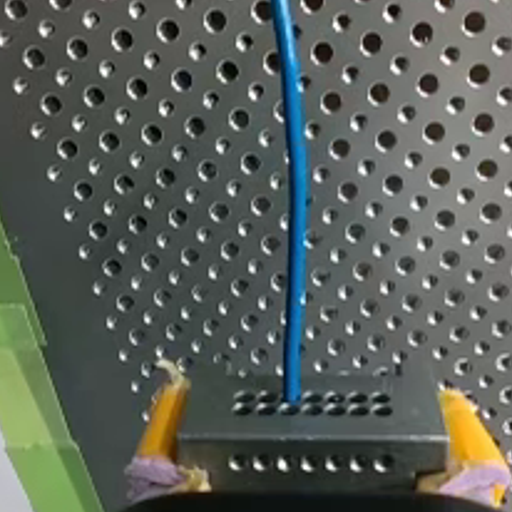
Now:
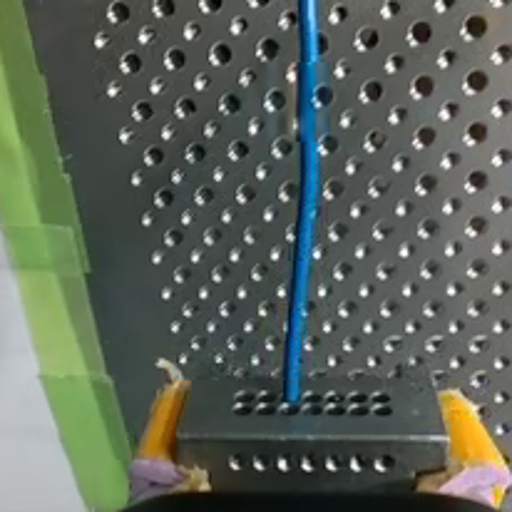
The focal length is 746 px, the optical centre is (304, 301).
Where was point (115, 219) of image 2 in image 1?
[66, 292]
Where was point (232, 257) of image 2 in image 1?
[182, 315]
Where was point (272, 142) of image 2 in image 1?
[209, 207]
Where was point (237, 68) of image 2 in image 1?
[169, 143]
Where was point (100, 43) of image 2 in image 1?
[38, 131]
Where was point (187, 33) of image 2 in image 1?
[119, 116]
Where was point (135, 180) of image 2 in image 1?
[82, 253]
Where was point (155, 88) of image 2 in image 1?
[94, 167]
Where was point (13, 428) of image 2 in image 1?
out of view
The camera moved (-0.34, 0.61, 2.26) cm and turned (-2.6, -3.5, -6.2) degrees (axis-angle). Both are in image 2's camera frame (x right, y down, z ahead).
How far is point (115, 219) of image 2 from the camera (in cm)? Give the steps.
Same point in image 1: (66, 292)
Lens distortion: small
With the camera's turn undone = (66, 292) rotated by (2.6, 3.5, 6.2) degrees = (119, 236)
Shift in y = 236 - 219 = 17 px
Pixels from centre = 236 - 301 = -65 px
Depth = (focal length × move down - pixels from centre × move ahead) / shift = (746 × 0.61 - (-65) × 2.26) / 17 = (455.06 - (-146.9)) / 17 = 601.96 / 17 = 35.4 cm
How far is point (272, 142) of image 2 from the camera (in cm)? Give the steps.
Same point in image 1: (209, 207)
Lens distortion: small
With the camera's turn undone = (209, 207) rotated by (2.6, 3.5, 6.2) degrees = (267, 166)
Shift in y = 166 - 142 = 24 px
Pixels from centre = 166 - 301 = -135 px
Depth = (focal length × move down - pixels from centre × move ahead) / shift = (746 × 0.61 - (-135) × 2.26) / 24 = (455.06 - (-305.1)) / 24 = 760.16 / 24 = 31.7 cm
